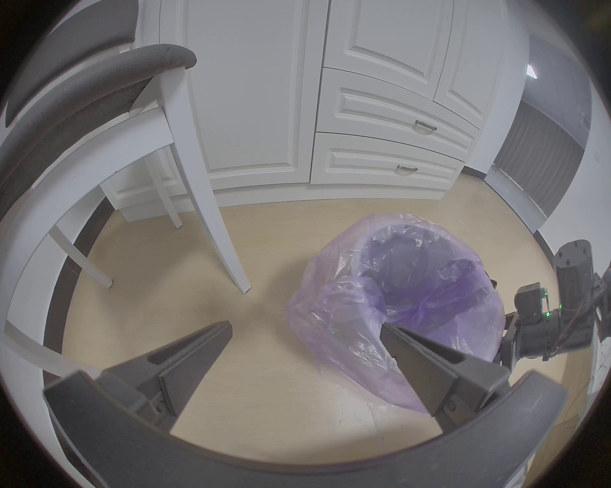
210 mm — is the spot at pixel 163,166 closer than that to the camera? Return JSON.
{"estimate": false}
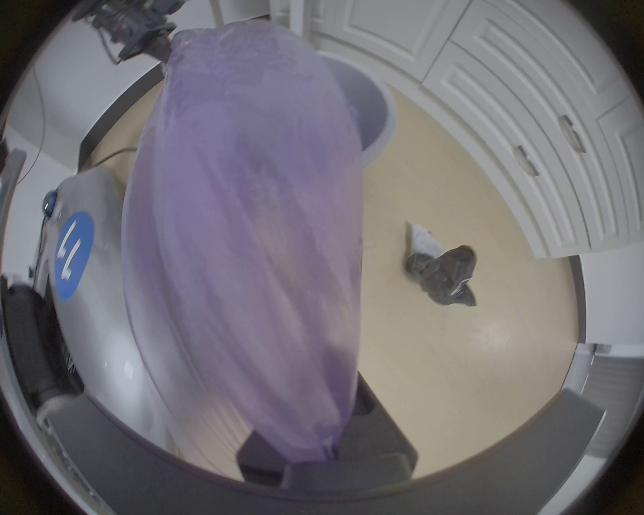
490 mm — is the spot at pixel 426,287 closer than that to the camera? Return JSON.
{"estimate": true}
